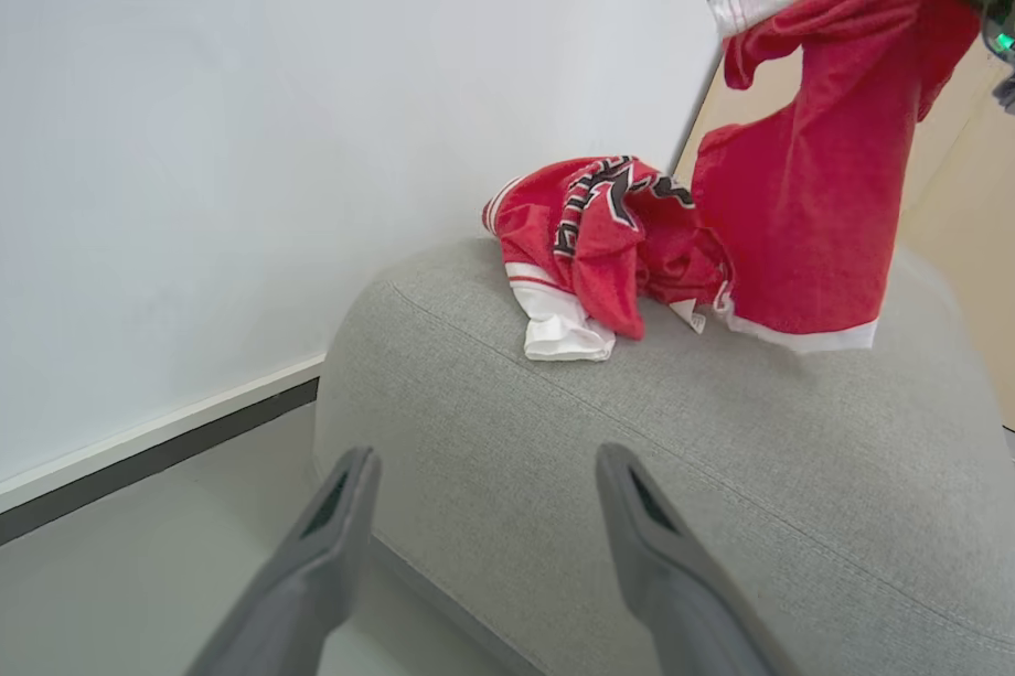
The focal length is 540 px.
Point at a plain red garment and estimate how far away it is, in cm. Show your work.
Location: (590, 220)
Edge pixels: (532, 282), (690, 200)
Size in pixels = √((690 − 532)² + (282 − 200)²) = 178 px
True size ≈ 12.4 cm
Depth = focal length × true size ÷ size in pixels = 540 × 12.4 ÷ 178 = 37.6 cm
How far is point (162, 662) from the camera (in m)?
0.471
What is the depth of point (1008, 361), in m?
1.167
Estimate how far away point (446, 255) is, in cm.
45.8
